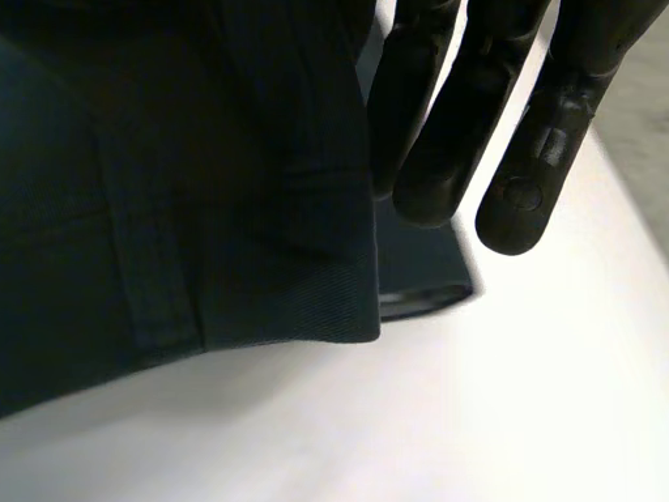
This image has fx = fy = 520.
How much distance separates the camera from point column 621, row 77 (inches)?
The camera sees point column 621, row 77 at a depth of 23.0 in.
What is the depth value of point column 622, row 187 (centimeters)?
The range from the camera to point column 622, row 187 is 60.0 cm.
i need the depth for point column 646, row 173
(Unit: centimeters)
The depth of point column 646, row 173 is 59.1 cm.
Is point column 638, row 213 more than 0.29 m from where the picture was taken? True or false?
true
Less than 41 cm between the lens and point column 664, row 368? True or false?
false
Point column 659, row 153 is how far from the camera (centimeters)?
The range from the camera to point column 659, row 153 is 57.6 cm.
